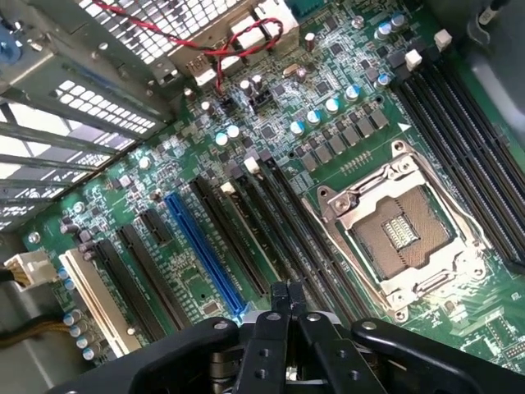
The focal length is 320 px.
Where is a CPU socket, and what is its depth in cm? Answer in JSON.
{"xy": [413, 240], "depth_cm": 20.5}
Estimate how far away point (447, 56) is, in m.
0.20
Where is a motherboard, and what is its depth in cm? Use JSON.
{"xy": [350, 176], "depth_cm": 21.0}
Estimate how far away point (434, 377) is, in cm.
8.4
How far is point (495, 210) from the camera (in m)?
0.20
